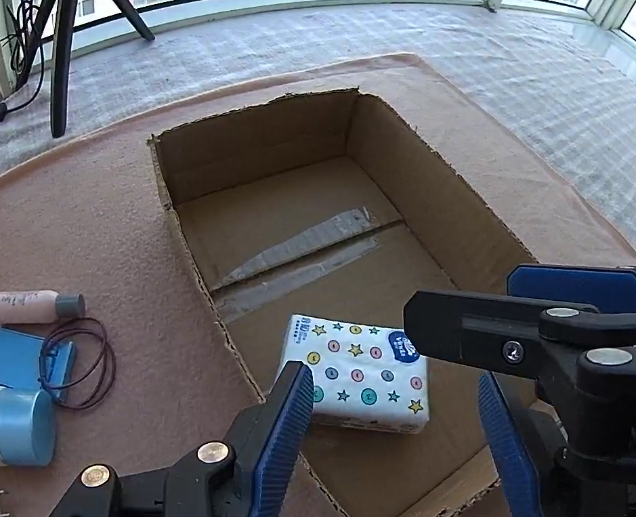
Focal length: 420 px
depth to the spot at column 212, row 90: 0.364m
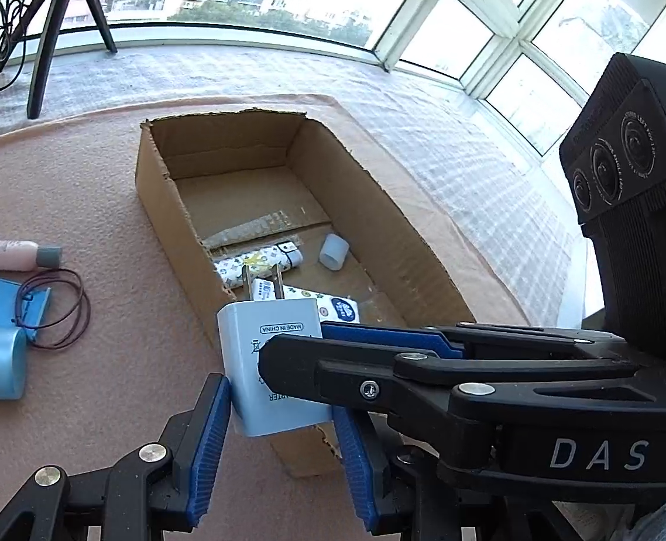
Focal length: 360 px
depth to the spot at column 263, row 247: 0.269m
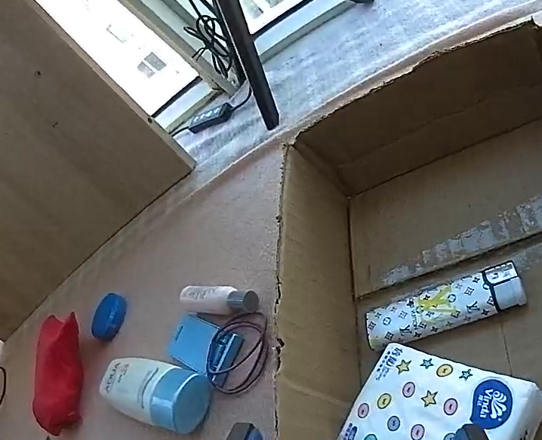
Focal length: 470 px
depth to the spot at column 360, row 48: 0.419m
